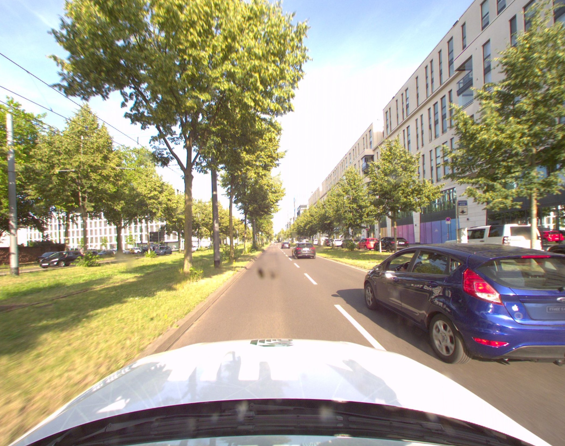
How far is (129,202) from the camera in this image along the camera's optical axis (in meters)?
28.0

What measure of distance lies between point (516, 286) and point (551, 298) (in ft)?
0.81

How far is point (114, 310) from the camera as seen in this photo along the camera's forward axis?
17.7 feet

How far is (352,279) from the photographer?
10086 mm

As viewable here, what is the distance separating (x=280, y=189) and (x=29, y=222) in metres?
36.5

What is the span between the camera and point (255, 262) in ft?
63.8

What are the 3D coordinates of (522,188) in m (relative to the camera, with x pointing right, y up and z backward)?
(8.20, 1.13, -9.53)

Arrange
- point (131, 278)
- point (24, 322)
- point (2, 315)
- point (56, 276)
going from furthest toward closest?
point (56, 276) → point (131, 278) → point (2, 315) → point (24, 322)

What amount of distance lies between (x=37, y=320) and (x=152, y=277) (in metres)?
6.56

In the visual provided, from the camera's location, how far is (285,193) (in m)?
28.8

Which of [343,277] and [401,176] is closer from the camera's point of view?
[343,277]

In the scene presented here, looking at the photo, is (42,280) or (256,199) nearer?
(42,280)

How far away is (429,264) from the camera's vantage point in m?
3.80

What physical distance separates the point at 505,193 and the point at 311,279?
7287 mm

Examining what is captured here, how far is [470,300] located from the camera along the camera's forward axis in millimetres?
2909

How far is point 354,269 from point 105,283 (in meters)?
11.0

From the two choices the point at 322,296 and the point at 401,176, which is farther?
the point at 401,176

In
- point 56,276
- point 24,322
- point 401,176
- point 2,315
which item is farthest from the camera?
point 401,176

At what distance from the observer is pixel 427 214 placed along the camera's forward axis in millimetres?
38439

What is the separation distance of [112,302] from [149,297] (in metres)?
0.86

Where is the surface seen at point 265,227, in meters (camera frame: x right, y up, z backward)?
(-3.92, -1.08, -57.94)

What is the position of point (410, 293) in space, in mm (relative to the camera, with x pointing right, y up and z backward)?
(1957, -1083, -4068)

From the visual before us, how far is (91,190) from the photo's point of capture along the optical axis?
20.1 m
